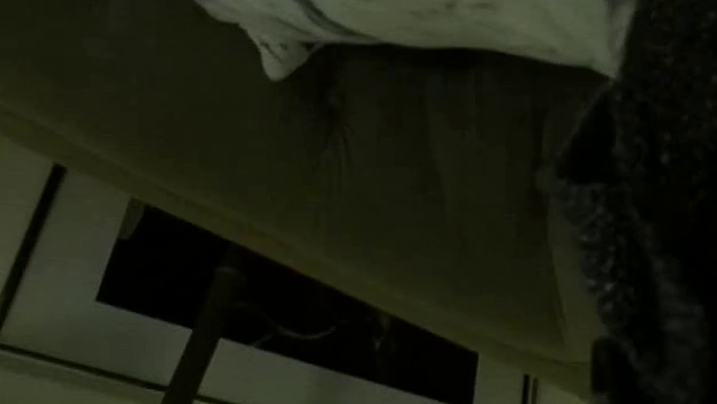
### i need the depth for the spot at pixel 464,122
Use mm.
624 millimeters

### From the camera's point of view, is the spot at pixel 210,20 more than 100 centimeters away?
No

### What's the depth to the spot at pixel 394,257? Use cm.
61.3 centimeters

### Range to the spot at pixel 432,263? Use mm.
610 millimeters

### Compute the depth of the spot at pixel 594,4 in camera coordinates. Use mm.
421 millimeters

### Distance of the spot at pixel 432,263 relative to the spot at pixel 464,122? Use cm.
10.6 centimeters

